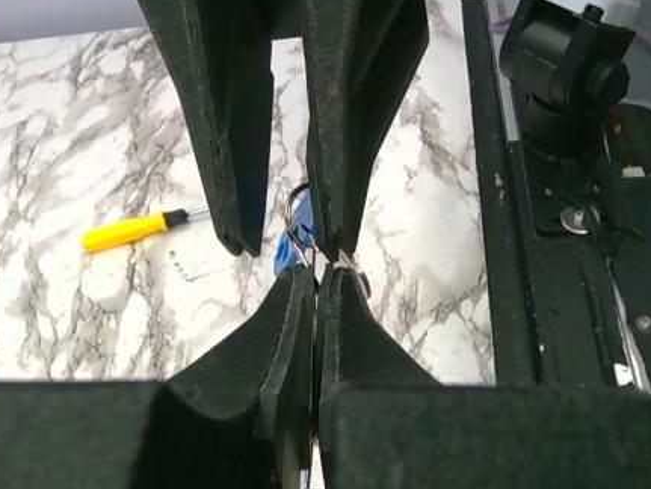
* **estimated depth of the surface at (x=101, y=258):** 55.1 cm.
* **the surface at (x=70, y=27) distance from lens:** 82.7 cm.
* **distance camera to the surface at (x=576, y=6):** 39.1 cm.
